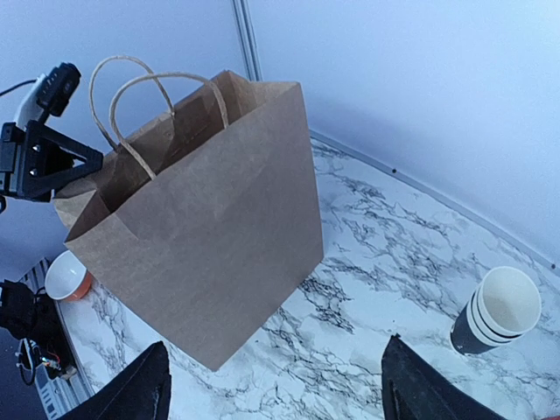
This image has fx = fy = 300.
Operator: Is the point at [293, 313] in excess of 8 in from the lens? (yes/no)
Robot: Yes
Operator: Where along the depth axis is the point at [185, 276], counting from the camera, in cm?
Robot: Maybe 27.5 cm.
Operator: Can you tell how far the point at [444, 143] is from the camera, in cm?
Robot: That's 49.7 cm.
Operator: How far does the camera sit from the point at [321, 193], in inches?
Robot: The depth is 23.8 in.
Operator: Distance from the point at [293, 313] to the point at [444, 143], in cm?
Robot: Just about 41.0 cm.
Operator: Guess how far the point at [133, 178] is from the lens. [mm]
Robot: Roughly 290 mm from the viewpoint.
